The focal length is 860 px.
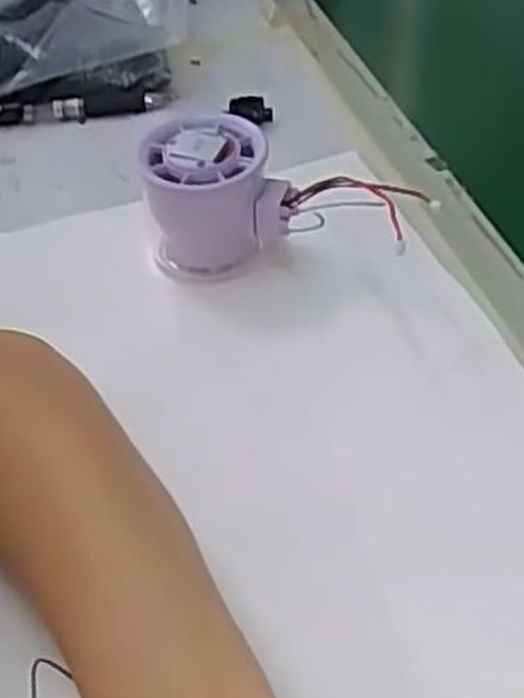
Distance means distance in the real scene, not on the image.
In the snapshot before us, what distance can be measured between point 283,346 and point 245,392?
2.7 centimetres

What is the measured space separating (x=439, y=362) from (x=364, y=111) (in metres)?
0.244

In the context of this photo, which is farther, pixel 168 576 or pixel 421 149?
pixel 421 149

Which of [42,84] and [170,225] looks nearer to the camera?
[170,225]

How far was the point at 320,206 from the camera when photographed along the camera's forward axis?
0.447 meters

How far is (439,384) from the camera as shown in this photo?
0.346 metres

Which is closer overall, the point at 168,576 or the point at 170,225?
the point at 168,576

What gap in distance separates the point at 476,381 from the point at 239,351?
9.9cm

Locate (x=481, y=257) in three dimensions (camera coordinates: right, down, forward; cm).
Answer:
(10.8, -4.3, 44.1)

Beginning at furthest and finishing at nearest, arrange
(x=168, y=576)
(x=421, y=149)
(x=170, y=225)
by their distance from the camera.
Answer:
(x=421, y=149), (x=170, y=225), (x=168, y=576)

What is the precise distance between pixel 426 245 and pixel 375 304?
0.048m

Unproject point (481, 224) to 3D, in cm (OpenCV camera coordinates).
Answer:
(11.3, -6.2, 46.4)

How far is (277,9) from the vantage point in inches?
25.44

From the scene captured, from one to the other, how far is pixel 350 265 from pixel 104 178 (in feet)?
0.508

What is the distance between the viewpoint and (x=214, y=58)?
626 mm

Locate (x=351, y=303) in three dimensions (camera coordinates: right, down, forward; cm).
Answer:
(4.0, -1.9, 39.1)

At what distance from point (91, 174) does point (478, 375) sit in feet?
0.817

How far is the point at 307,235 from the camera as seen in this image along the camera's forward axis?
437mm

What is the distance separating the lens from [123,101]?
55.8cm

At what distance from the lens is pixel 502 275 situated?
0.429 meters

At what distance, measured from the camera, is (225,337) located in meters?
0.383

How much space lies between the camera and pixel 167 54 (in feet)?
1.889

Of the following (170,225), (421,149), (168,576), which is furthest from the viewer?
(421,149)
